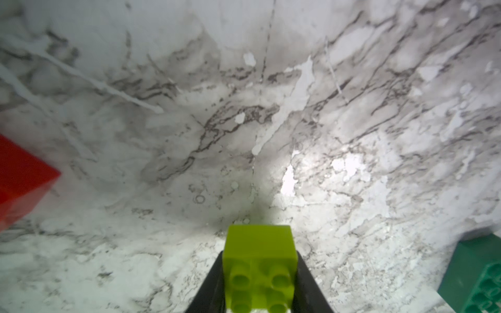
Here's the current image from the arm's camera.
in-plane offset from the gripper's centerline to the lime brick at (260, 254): right 0.2 centimeters, then up 2.1 centimeters
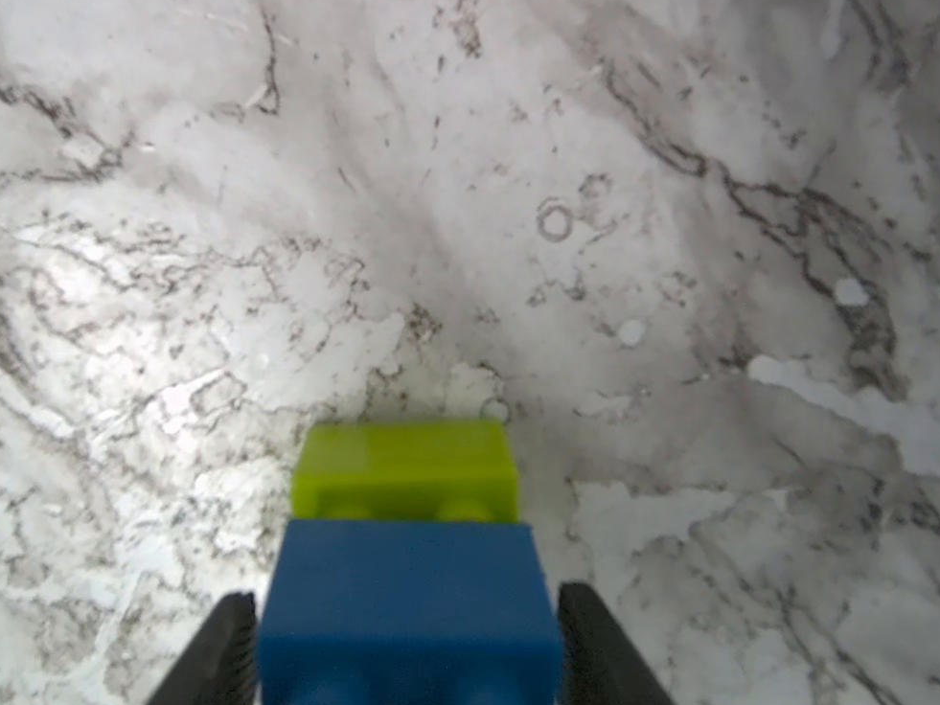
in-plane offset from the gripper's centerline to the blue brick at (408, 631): right 0.0 centimeters, then up 2.5 centimeters
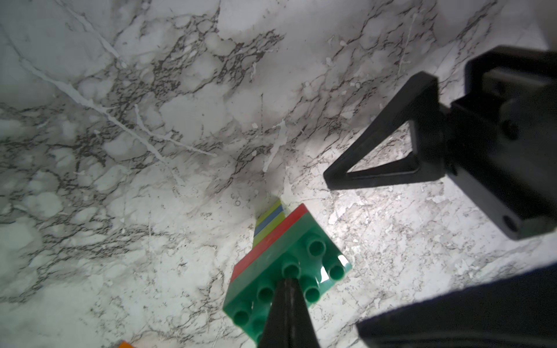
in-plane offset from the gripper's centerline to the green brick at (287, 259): right 0.1 centimeters, then up 1.4 centimeters
